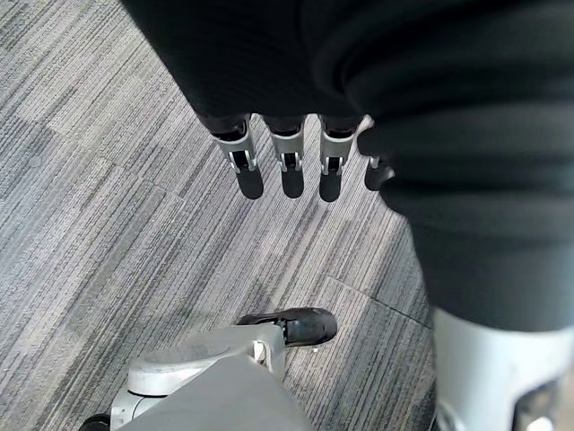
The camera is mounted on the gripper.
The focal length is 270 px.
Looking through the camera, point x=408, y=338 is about 527 mm away.
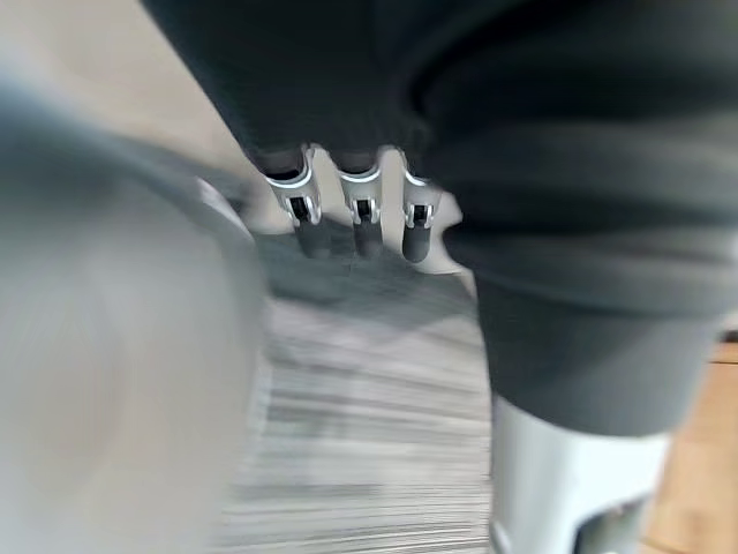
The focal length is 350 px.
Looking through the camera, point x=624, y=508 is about 80 mm away.
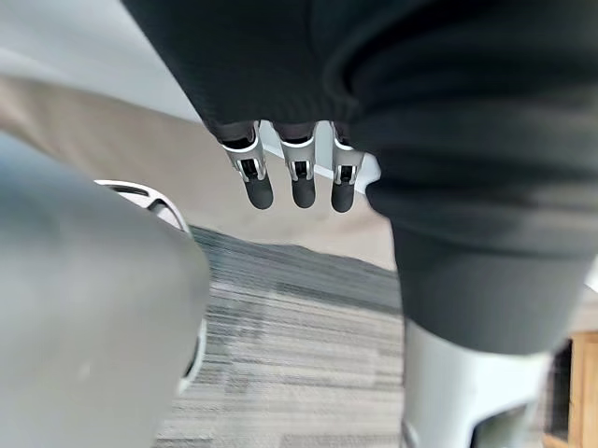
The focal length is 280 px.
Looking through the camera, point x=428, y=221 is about 57 mm away.
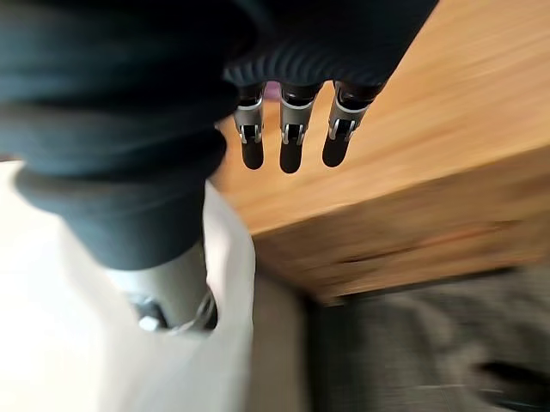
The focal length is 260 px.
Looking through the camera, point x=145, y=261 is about 76 mm away.
